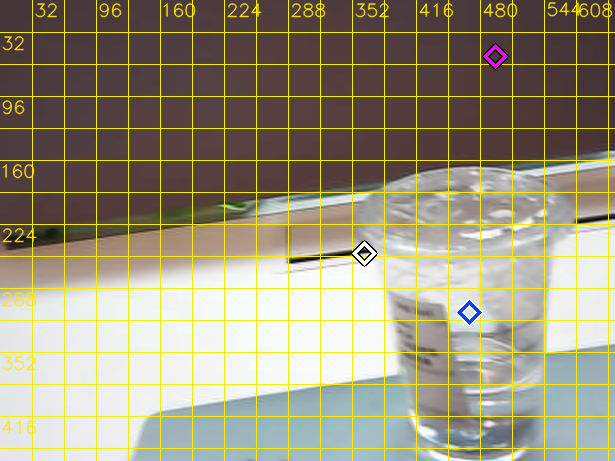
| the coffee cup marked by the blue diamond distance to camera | 30.6 centimeters |
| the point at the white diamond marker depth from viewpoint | 63.7 centimeters |
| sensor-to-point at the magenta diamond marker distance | 68.9 centimeters |
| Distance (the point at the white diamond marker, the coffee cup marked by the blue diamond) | 33.1 centimeters |
